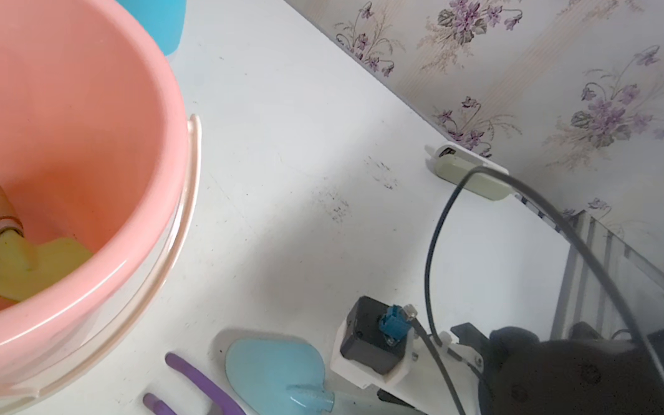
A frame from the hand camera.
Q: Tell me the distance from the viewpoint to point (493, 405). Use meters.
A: 0.233
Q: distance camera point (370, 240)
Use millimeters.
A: 478
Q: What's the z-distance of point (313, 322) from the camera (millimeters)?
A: 386
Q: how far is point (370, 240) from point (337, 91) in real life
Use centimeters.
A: 22.4
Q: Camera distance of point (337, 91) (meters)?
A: 0.602
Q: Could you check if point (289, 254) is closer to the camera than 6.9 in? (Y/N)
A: N
